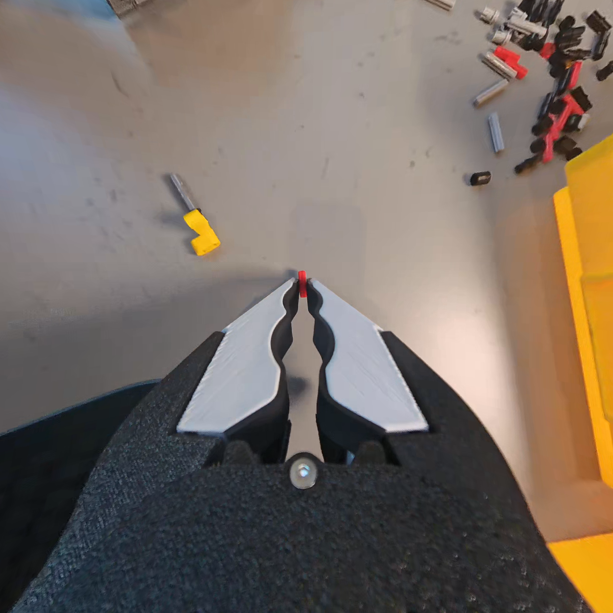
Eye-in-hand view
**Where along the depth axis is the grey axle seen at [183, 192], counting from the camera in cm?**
That's 15.1 cm.

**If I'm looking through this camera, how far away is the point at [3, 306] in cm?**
It's 15.2 cm away.

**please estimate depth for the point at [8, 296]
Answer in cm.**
Close to 15.2 cm.

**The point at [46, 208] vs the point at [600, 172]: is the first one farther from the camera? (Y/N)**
Y

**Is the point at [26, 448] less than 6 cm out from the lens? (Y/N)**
N

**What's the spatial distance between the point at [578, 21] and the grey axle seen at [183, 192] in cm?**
My estimate is 27.9 cm.

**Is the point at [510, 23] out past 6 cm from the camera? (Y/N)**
Y

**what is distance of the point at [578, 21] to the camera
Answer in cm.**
Close to 16.9 cm.

